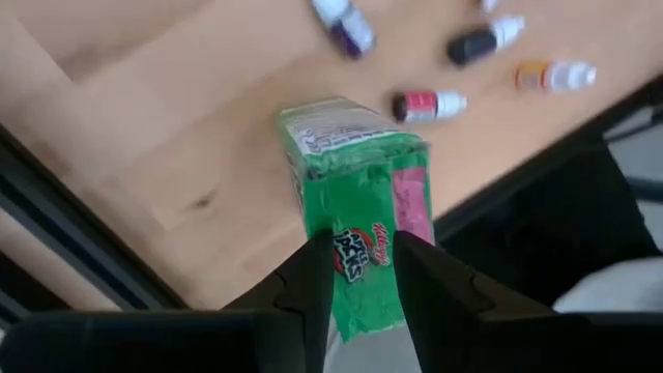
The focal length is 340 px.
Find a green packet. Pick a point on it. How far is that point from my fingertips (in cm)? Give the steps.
Where the fingertips would meet: pixel (365, 248), depth ≈ 11.0 cm
Green packet: pixel (361, 197), depth ≈ 10.6 cm
Forward = object depth - fingertip depth = 10.6 - 11.0 = -0.4 cm
Right of the fingertips ≈ -0.2 cm
Down from the fingertips ≈ -1.7 cm
Straight-line distance = √(forward² + right² + down²) = √((-0.4)² + (-0.2)² + (-1.7)²) = 1.8 cm
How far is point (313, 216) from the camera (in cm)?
10.4
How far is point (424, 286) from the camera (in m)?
0.08
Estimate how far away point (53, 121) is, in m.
0.18
